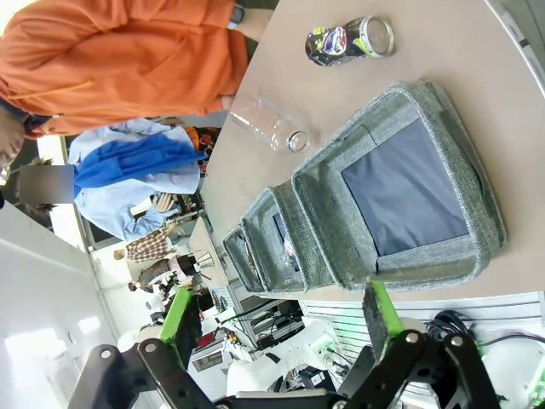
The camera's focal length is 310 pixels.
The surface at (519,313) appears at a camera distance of 0.399 m.
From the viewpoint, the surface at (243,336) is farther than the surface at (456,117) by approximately 1.996 m.
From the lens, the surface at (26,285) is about 2.208 m away.
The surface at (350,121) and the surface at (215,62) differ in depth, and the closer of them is the surface at (350,121).
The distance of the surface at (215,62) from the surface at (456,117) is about 0.609 m.
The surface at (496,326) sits 0.449 m from the camera.
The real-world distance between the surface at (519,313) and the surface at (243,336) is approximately 2.169 m.
